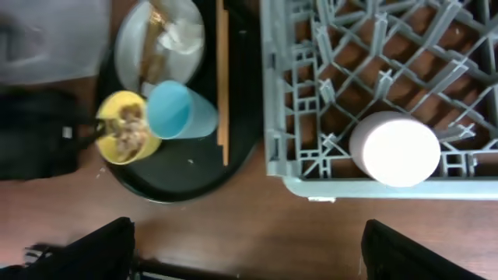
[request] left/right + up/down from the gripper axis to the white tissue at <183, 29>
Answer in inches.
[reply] Shift 4.0 in left and 2.6 in up.
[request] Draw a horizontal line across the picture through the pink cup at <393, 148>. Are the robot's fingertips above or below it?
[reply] The robot's fingertips appear below the pink cup at <393, 148> in the picture.
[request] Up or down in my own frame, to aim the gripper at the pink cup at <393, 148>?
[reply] Shift down.
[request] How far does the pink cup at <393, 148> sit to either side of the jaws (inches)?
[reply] Close to 4.7 in right.
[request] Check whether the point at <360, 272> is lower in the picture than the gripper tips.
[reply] Yes.
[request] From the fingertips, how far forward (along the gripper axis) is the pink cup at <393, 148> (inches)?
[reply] 4.4 in.
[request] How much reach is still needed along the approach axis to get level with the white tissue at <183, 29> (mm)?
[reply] 351 mm ahead.
